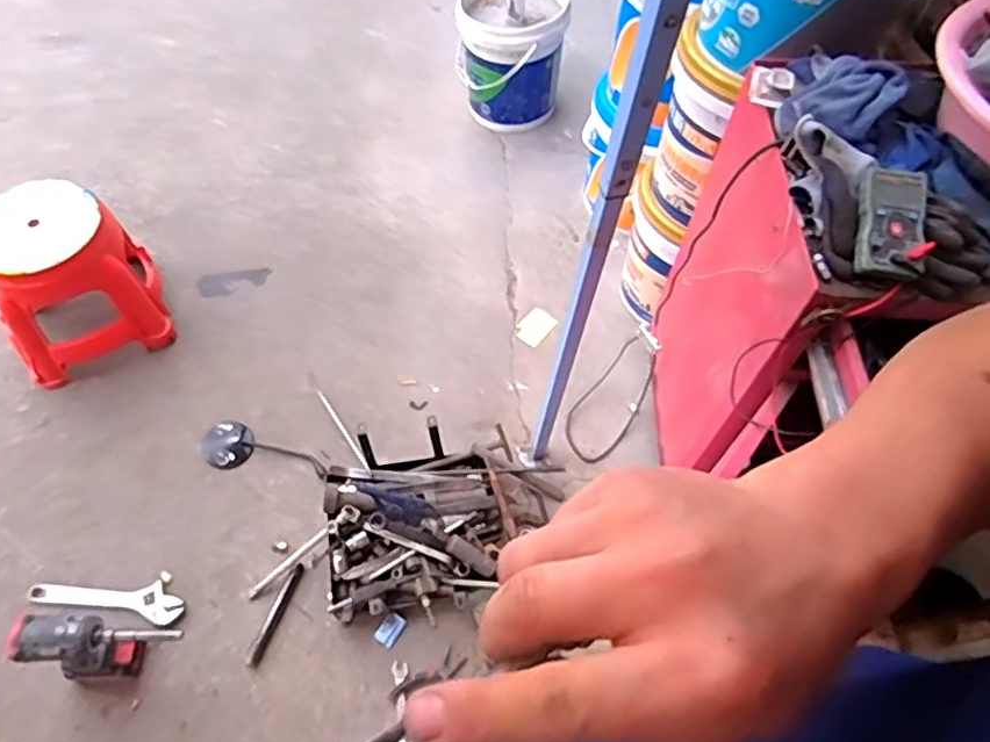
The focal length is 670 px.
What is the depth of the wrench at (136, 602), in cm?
124.1
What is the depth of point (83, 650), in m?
1.06
